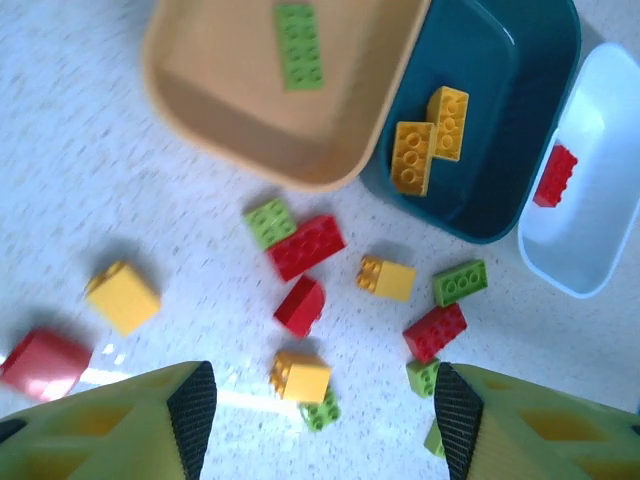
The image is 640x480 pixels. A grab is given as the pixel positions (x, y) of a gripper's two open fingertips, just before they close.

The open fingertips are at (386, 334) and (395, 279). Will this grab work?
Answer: No

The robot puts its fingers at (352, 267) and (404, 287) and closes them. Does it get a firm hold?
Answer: Yes

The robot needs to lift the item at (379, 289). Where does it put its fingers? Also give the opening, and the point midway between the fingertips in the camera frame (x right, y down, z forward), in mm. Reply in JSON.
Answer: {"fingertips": [[372, 302], [388, 248]], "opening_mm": 53, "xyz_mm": [57, 34, 370]}

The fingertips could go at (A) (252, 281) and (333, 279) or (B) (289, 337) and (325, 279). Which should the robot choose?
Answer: B

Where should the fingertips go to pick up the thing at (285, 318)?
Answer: [[254, 310], [333, 299]]

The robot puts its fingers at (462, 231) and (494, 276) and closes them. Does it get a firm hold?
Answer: No

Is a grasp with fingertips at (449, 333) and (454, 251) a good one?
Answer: No

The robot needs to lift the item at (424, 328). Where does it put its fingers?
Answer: [[405, 308], [456, 348]]

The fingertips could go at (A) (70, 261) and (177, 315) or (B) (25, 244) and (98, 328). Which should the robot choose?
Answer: A

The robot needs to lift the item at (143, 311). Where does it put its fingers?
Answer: [[93, 315], [157, 267]]

